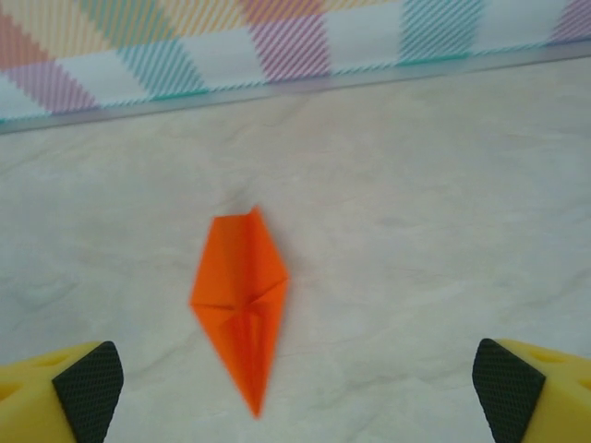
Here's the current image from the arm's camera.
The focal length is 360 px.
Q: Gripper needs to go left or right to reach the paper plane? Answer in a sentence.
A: Relative to my fingers, the paper plane is on my left.
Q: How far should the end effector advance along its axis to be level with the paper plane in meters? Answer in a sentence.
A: Depth-wise, along the approach, the paper plane lies in front of the fingers by 0.236 meters.
